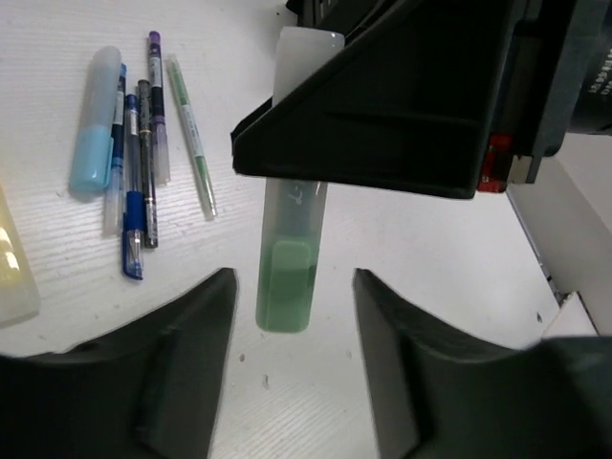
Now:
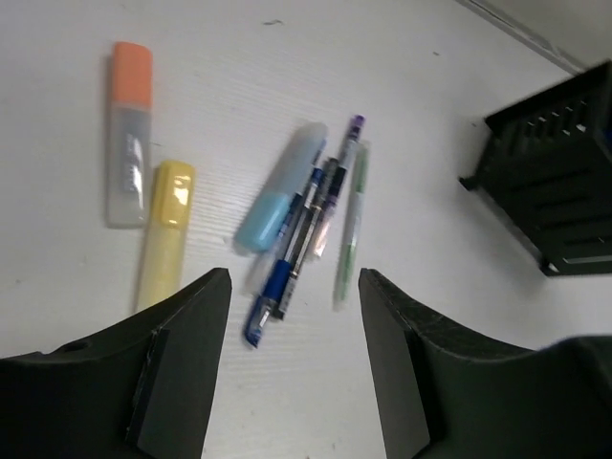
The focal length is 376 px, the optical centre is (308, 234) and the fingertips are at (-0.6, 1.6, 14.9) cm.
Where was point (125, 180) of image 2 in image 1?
out of view
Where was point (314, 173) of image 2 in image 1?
[126, 100]
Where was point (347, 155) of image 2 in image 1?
[156, 73]
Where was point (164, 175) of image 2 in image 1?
out of view
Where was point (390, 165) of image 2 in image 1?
[207, 72]
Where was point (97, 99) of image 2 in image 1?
out of view
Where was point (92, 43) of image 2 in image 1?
out of view
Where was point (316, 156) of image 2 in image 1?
[121, 82]
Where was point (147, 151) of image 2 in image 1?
out of view
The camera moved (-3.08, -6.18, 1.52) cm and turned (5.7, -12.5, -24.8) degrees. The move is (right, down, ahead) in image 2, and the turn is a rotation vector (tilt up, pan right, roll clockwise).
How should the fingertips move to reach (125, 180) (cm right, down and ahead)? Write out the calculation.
Match in image 1: out of view, so can't triangulate
Depth by eye: about 23.3 cm
Right of the camera: about -11.5 cm
Down from the camera: about -3.4 cm
From the fingertips = (right, down, depth) - fingertips = (-11.5, -3.4, 23.3) - (-0.6, 1.6, 14.9) = (-10.9, -5.0, 8.4) cm
Is that point where the fingertips would close? no
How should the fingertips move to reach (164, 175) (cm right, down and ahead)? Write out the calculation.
Match in image 1: out of view, so can't triangulate
Depth by eye: about 24.2 cm
Right of the camera = (x - centre x) * depth / focal length = (164 - 308) * 24.2 / 376 = -9.3 cm
Down from the camera = (y - centre y) * depth / focal length = (175 - 234) * 24.2 / 376 = -3.8 cm
From the fingertips = (right, down, depth) - fingertips = (-9.3, -3.8, 24.2) - (-0.6, 1.6, 14.9) = (-8.7, -5.4, 9.3) cm
Is that point where the fingertips would close? no
